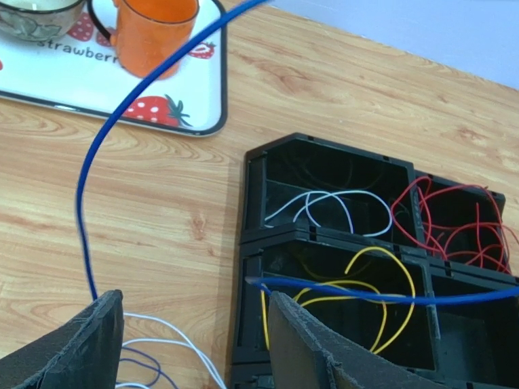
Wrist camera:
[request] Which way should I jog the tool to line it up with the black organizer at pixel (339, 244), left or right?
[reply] right
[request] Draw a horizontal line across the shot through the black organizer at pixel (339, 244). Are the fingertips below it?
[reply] yes
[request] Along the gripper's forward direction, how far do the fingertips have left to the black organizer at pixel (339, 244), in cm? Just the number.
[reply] 18.6
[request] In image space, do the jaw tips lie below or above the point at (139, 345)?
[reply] above
